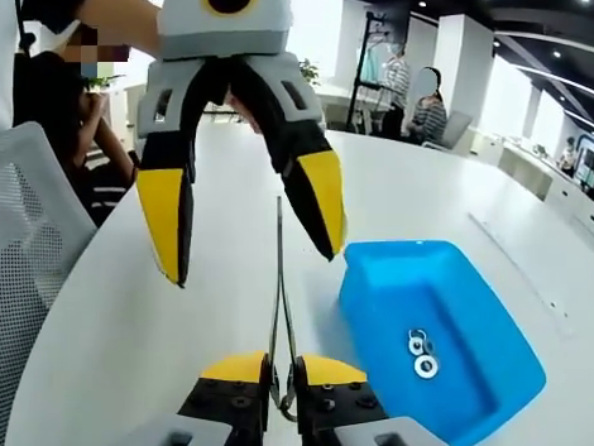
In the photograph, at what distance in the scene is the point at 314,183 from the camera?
117 mm

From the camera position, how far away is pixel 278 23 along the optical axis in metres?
0.122

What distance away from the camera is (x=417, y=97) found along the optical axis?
1.953 m

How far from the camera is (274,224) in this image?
12.12 inches

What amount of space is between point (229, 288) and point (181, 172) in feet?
0.455

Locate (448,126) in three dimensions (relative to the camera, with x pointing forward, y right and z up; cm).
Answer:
(190.8, 128.7, 82.5)

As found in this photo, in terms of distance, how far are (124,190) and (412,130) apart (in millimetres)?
2139

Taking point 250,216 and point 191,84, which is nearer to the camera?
point 191,84

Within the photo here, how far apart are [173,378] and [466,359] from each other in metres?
0.230

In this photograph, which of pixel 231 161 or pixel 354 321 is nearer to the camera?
pixel 354 321

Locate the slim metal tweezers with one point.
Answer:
(281, 292)

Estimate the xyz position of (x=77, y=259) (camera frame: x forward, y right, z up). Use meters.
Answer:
(0.224, -0.246, -0.039)

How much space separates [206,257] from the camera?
0.808 feet

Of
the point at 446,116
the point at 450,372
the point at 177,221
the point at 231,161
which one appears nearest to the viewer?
the point at 177,221

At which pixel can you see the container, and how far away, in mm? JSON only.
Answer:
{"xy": [436, 330], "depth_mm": 199}

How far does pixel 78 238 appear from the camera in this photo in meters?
0.230

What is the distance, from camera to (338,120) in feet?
9.012

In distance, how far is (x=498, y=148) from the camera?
226.3 centimetres

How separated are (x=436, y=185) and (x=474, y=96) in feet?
13.936
